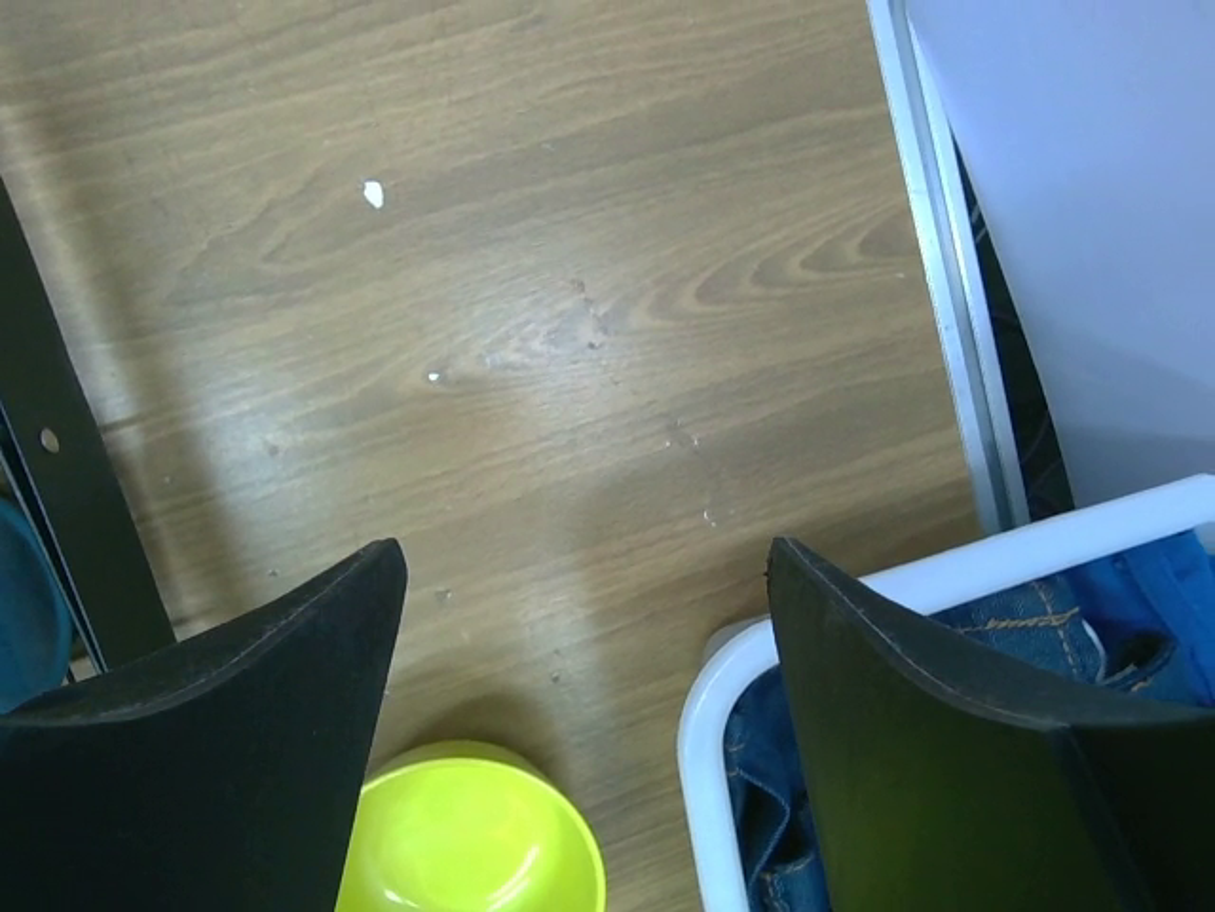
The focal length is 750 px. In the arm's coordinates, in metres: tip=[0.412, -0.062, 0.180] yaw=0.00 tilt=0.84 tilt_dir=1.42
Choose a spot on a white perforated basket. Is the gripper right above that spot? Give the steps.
White perforated basket: pixel (714, 692)
Going straight down, the gripper lands at: (532, 489)
Gap right in the picture ≈ 0.046 m
Gap up in the picture ≈ -0.052 m
Picture right, in the arm's axes = (cos(yaw), sin(yaw)) = (cos(0.00), sin(0.00)) = (1.000, 0.000)
Picture up, in the arm's axes = (-sin(yaw), cos(yaw)) = (0.000, 1.000)
Move = gap right · picture right + gap up · picture up = 0.046 · (1.000, 0.000) + (-0.052) · (0.000, 1.000) = (0.046, -0.052) m
Goal = tip + move = (0.412, -0.062) + (0.046, -0.052) = (0.458, -0.114) m
Length of the move = √(0.046² + (-0.052)²) = 0.069 m
Lined up (within 0.02 m)? 0.069 ≥ 0.02, so no
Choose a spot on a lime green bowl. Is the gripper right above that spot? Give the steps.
Lime green bowl: pixel (475, 835)
Going straight down, the gripper lands at: (532, 489)
Gap right in the picture ≈ -0.026 m
Gap up in the picture ≈ -0.144 m
Picture right, in the arm's axes = (cos(yaw), sin(yaw)) = (cos(0.00), sin(0.00)) = (1.000, 0.000)
Picture up, in the arm's axes = (-sin(yaw), cos(yaw)) = (0.000, 1.000)
Move = gap right · picture right + gap up · picture up = -0.026 · (1.000, 0.000) + (-0.144) · (0.000, 1.000) = (-0.026, -0.144) m
Goal = tip + move = (0.412, -0.062) + (-0.026, -0.144) = (0.386, -0.206) m
Length of the move = √((-0.026)² + (-0.144)²) = 0.146 m
Lined up (within 0.02 m)? 0.146 ≥ 0.02, so no
